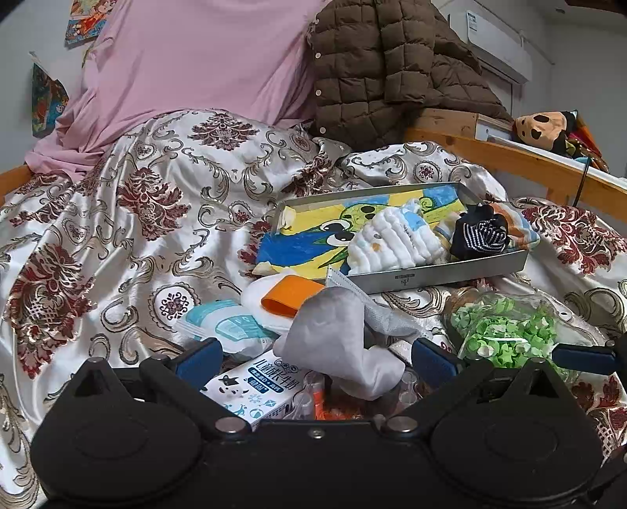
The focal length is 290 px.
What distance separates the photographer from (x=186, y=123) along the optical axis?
0.656 metres

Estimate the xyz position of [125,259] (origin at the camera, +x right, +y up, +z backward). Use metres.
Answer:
(-0.277, 0.013, -0.357)

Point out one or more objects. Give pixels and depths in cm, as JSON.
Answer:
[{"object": "dinosaur-print cloth", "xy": [313, 239], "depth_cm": 48.7}, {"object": "wooden bed rail", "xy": [529, 165], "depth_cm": 46.5}, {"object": "brown quilted jacket", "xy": [391, 66], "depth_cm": 69.5}, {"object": "milk carton", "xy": [258, 388], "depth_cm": 20.6}, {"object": "striped dark sock", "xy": [480, 235], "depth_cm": 34.1}, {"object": "grey sock", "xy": [337, 332], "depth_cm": 16.8}]

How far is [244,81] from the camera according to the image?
0.932 m

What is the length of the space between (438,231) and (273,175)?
0.382 m

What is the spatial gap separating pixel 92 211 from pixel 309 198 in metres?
0.428

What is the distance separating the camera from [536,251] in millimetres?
350

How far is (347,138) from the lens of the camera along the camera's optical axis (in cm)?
84.8

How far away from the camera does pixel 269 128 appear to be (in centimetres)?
71.7

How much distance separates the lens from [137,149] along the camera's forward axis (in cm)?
55.5

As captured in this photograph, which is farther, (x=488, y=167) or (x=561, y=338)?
(x=488, y=167)

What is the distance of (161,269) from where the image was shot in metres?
0.370

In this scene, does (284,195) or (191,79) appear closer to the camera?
(284,195)

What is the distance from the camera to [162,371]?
0.081 m

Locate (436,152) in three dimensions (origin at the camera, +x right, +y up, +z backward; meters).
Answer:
(0.291, 0.286, -0.634)

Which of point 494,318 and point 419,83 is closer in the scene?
point 494,318

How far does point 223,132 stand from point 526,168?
28.20 inches

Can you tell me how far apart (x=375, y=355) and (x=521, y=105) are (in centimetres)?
259.2
